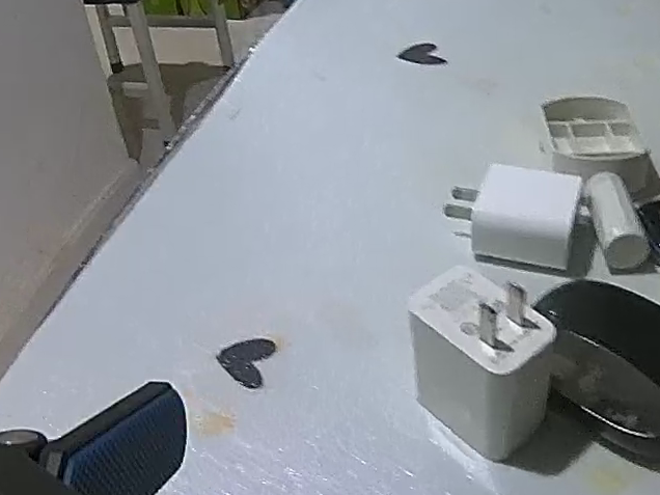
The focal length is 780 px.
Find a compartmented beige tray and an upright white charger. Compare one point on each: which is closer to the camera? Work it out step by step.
Compartmented beige tray: at (595, 133), depth ≈ 37.9 cm
Upright white charger: at (479, 361), depth ≈ 22.8 cm
Compare the depths: 22.8 < 37.9
Closer to the camera: upright white charger
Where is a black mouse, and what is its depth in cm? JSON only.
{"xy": [625, 369], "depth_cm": 24.8}
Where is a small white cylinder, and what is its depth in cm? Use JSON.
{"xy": [614, 220], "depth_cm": 31.8}
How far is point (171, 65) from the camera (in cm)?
190.0
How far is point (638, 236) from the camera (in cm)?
31.2
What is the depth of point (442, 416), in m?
0.263
